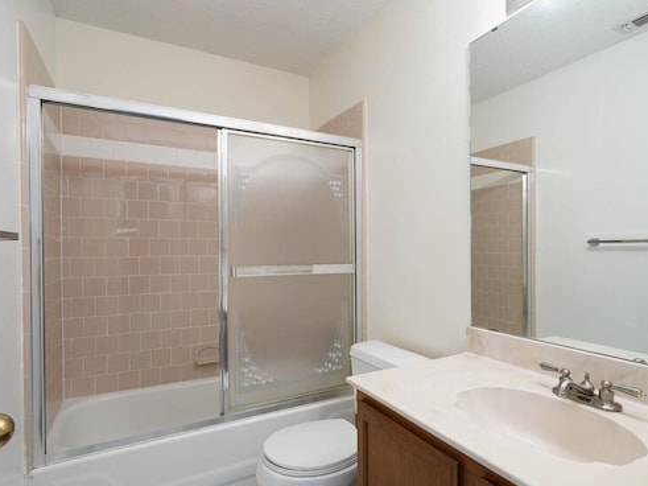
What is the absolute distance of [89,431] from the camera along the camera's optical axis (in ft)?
6.99

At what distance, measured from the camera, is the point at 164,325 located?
245cm

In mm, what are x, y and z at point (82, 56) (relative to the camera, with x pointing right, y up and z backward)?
(-1451, 1125, -2226)

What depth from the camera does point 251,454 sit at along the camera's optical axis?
70.5 inches

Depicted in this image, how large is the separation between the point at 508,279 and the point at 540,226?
0.23m

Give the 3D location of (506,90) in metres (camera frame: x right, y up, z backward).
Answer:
(0.70, 0.58, -1.33)

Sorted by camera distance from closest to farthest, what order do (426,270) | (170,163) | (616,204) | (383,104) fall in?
(616,204), (426,270), (383,104), (170,163)

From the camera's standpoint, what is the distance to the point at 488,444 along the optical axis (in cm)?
73

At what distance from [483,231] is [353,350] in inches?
35.2

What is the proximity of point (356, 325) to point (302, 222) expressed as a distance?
72 centimetres

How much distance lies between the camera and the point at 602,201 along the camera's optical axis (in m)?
1.04

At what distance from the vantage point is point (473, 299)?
4.68 feet

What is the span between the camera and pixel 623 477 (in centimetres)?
61

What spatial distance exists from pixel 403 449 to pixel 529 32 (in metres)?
1.46

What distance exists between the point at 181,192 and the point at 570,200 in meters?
2.30

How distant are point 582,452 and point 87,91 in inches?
114

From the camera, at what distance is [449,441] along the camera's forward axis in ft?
2.52

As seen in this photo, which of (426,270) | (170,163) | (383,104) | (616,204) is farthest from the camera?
(170,163)

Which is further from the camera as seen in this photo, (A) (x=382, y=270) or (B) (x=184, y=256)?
(B) (x=184, y=256)

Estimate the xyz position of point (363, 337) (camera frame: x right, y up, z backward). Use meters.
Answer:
(0.25, -0.59, -2.16)

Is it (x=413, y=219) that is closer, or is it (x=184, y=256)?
(x=413, y=219)

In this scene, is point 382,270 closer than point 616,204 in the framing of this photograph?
No

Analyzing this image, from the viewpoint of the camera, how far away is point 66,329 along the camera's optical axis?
2191 mm
